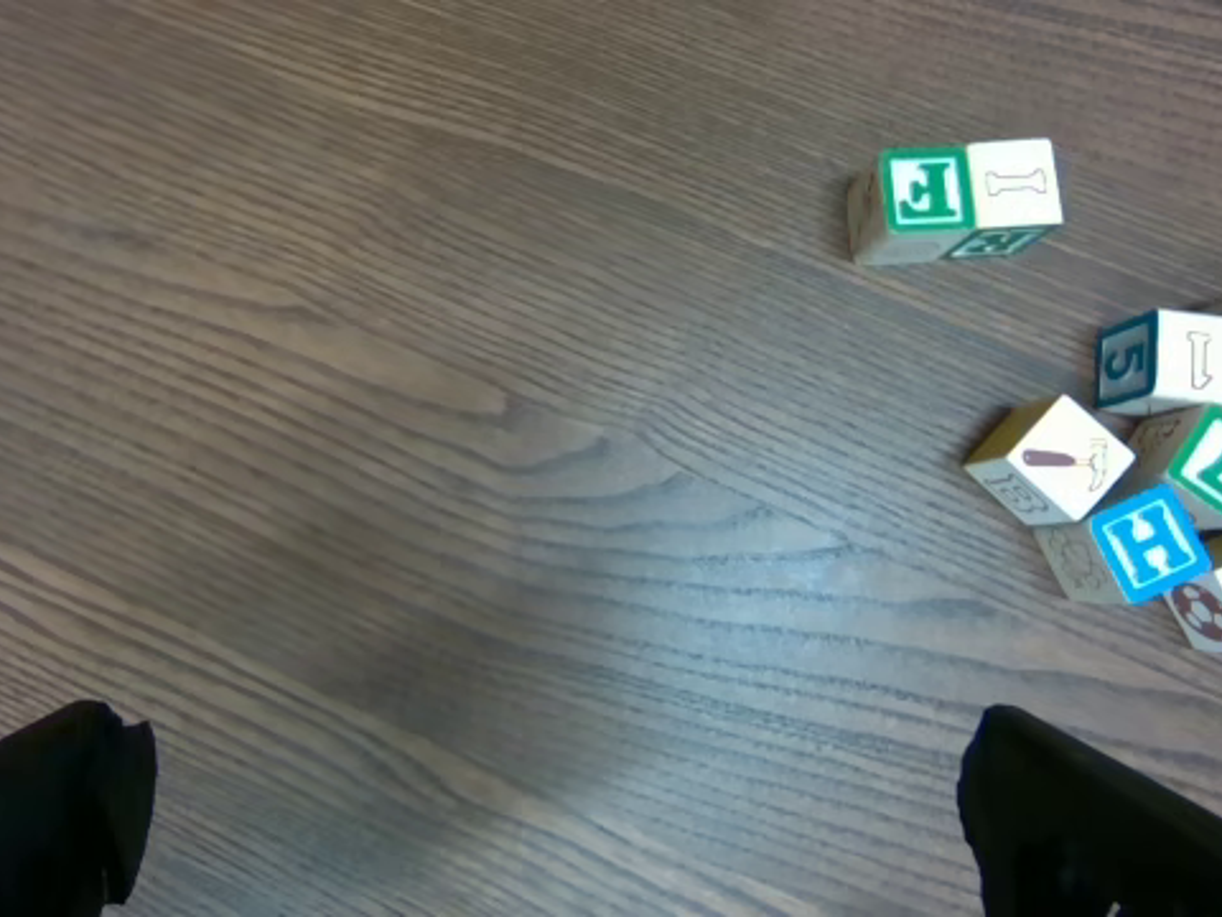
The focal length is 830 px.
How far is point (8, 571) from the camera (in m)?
0.294
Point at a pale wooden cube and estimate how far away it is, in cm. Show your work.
Location: (1050, 459)
Edge pixels: (1009, 506), (1090, 415)
Apparent span = sqrt((1090 - 1009)^2 + (506 - 415)^2) = 122 px
Actual span: about 3.8 cm
Distance = focal length * actual span / apparent span = 830 * 3.8 / 122 = 25.9 cm
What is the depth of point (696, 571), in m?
0.291
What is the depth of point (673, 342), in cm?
30.2
